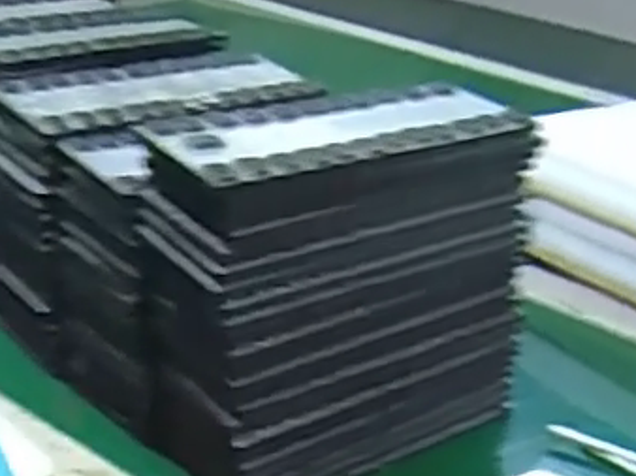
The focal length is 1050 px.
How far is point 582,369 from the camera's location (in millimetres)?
743

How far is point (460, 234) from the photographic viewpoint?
57.2 cm

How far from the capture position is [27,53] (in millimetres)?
703

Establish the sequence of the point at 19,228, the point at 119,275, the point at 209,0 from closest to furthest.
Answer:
1. the point at 119,275
2. the point at 19,228
3. the point at 209,0

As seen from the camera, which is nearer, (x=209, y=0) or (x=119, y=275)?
(x=119, y=275)

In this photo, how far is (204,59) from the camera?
71.5cm

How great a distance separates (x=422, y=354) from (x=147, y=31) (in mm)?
323

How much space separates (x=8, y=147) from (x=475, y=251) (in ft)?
0.90

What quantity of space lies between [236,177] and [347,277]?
91 millimetres

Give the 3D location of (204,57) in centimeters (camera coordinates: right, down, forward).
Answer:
(-7.6, -12.1, 71.6)

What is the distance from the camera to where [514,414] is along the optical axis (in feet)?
2.13

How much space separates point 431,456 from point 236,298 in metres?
0.19

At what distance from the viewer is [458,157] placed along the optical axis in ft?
1.79

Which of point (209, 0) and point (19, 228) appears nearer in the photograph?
point (19, 228)

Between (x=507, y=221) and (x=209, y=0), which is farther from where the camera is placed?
(x=209, y=0)

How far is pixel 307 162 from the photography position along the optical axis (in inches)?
19.37

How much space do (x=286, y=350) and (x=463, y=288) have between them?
121 mm

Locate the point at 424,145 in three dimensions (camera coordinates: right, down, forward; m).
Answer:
(0.054, -0.046, 0.532)

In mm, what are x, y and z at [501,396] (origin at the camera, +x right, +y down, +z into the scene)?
(113, 98, 644)

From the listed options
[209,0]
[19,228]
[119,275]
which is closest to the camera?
[119,275]

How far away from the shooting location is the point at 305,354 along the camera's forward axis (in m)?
0.53

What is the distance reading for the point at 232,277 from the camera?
1.590 ft

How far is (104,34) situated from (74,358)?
0.24 m
